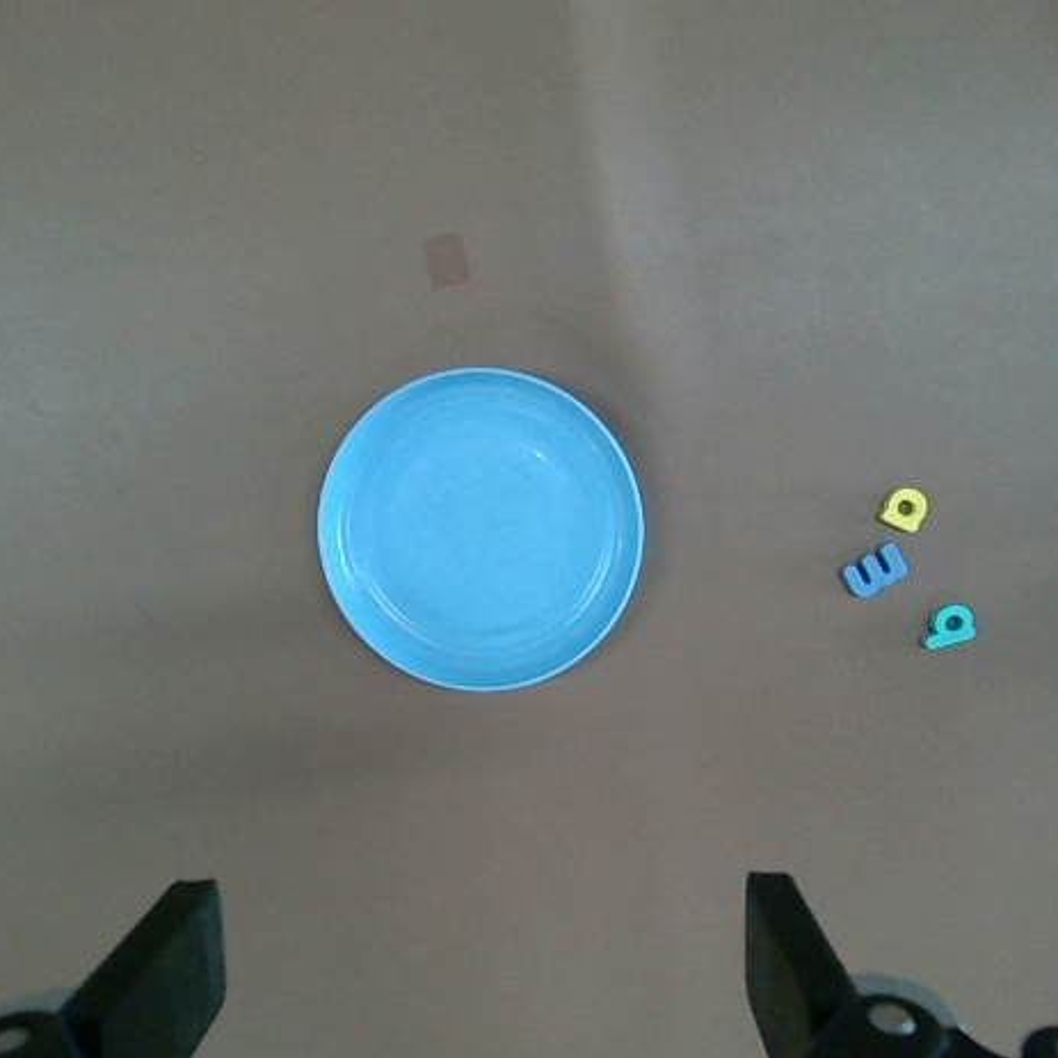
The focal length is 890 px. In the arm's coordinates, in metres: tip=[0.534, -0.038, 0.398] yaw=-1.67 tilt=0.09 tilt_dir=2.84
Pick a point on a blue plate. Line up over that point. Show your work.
Blue plate: at (481, 526)
Going straight down, the gripper lands at: (539, 547)
Gap right in the picture ≈ -0.037 m
Gap up in the picture ≈ 0.014 m
Picture right, in the arm's axes = (cos(yaw), sin(yaw)) = (cos(-1.67), sin(-1.67)) = (-0.099, -0.995)
Picture up, in the arm's axes = (-sin(yaw), cos(yaw)) = (0.995, -0.099)
Move = gap right * picture right + gap up * picture up = -0.037 * (-0.099, -0.995) + 0.014 * (0.995, -0.099) = (0.018, 0.035) m
Goal = tip + move = (0.534, -0.038) + (0.018, 0.035) = (0.552, -0.003) m
Length of the move = sqrt(0.018^2 + 0.035^2) = 0.039 m
Lined up already (within 0.02 m)? 0.039 >= 0.02, so no
